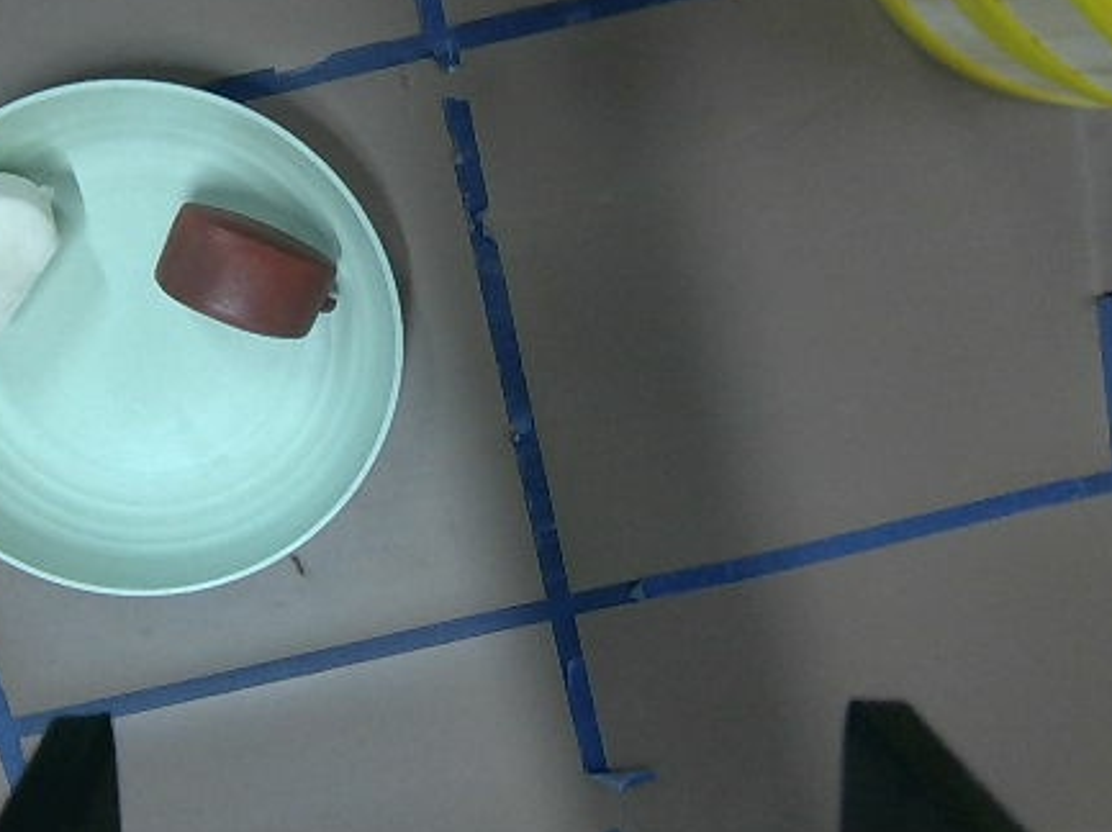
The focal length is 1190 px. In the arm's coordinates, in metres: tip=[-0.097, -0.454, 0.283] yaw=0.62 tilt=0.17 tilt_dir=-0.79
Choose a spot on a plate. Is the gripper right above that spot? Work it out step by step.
Plate: pixel (134, 445)
Where the gripper would land: (393, 271)
Offset right in the picture ≈ -0.099 m
Offset up in the picture ≈ -0.072 m
Picture right, in the arm's axes = (cos(yaw), sin(yaw)) = (cos(0.62), sin(0.62)) = (0.814, 0.581)
Picture up, in the arm's axes = (-sin(yaw), cos(yaw)) = (-0.581, 0.814)
Move = offset right * picture right + offset up * picture up = -0.099 * (0.814, 0.581) + (-0.072) * (-0.581, 0.814) = (-0.039, -0.116) m
Target = tip + move = (-0.097, -0.454) + (-0.039, -0.116) = (-0.136, -0.570) m
Distance to move = sqrt((-0.039)^2 + (-0.116)^2) = 0.122 m
Lined up (within 0.02 m)? 0.122 >= 0.02, so no
